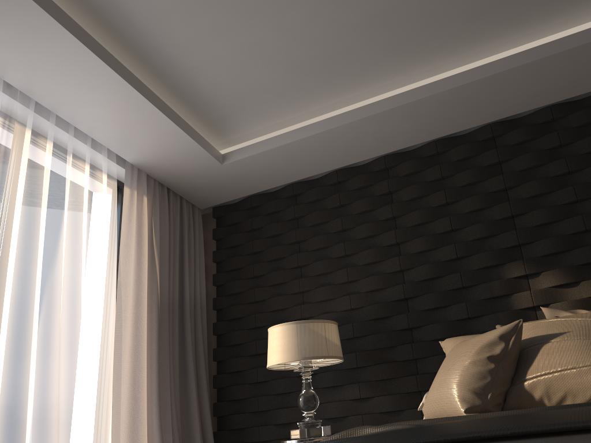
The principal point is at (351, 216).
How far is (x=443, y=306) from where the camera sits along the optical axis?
10.8ft

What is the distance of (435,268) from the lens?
134 inches

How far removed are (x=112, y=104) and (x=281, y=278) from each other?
66.6 inches

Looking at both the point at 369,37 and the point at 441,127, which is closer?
the point at 369,37

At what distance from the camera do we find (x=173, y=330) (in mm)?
3666

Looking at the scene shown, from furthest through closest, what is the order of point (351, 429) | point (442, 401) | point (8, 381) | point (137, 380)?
point (137, 380) → point (8, 381) → point (442, 401) → point (351, 429)

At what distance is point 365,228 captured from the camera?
371 centimetres

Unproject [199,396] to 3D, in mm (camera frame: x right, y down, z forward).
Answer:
(-1118, 1330, 3746)

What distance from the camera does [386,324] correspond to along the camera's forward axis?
11.3 ft

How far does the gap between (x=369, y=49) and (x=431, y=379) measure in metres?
2.07

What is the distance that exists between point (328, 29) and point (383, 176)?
4.28 ft

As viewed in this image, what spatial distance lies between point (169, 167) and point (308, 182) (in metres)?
1.05

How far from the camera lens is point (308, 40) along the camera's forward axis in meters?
2.87

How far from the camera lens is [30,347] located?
8.18 feet

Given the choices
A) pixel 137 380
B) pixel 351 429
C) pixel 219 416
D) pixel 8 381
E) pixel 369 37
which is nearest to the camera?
pixel 351 429

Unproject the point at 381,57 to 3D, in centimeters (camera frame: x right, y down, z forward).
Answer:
(19, -96, 307)

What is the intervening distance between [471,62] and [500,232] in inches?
43.5

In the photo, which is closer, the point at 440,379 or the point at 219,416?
the point at 440,379

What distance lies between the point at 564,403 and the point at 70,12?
2865 millimetres

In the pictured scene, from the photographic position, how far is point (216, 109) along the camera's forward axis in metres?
3.39

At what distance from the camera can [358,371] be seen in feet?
11.3

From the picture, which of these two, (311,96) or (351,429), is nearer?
(351,429)

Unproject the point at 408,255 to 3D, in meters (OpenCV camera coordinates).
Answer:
(0.40, 0.27, 3.52)
